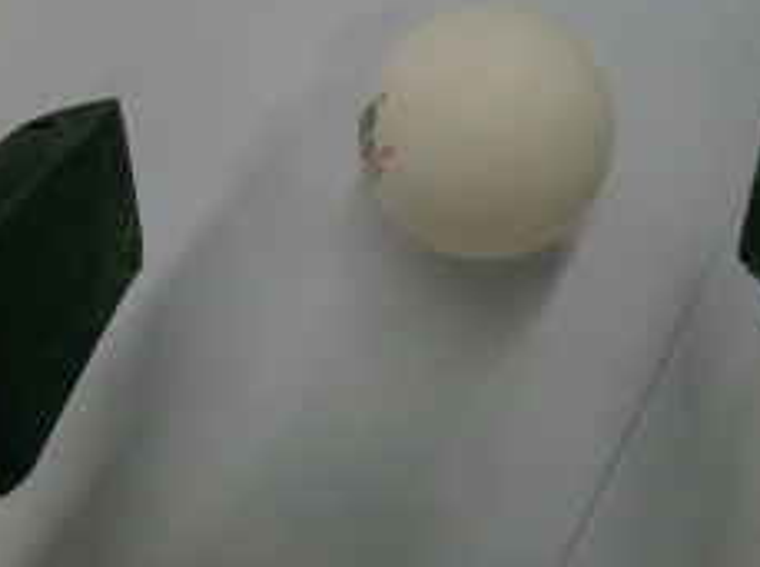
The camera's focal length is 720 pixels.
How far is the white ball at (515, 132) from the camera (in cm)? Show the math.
Actual size ~ 3.7 cm
Edge pixels: (363, 132), (612, 132)
Size in the image = 612 - 363 = 249 px
Depth = focal length * actual size / size in the image = 720 * 3.7 / 249 = 10.7 cm
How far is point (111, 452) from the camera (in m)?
0.109
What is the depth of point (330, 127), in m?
0.135
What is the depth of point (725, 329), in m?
0.131
